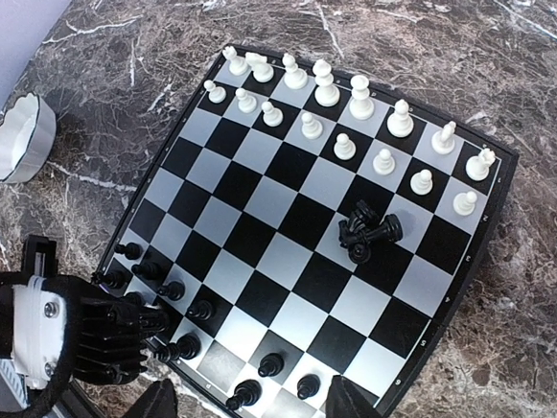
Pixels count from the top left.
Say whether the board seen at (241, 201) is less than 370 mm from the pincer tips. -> Yes.
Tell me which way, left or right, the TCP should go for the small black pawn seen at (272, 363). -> Right.
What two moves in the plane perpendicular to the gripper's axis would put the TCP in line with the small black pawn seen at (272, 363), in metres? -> 0.015 m to the right / 0.091 m down.
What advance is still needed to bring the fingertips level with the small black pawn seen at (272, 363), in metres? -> 0.094 m.
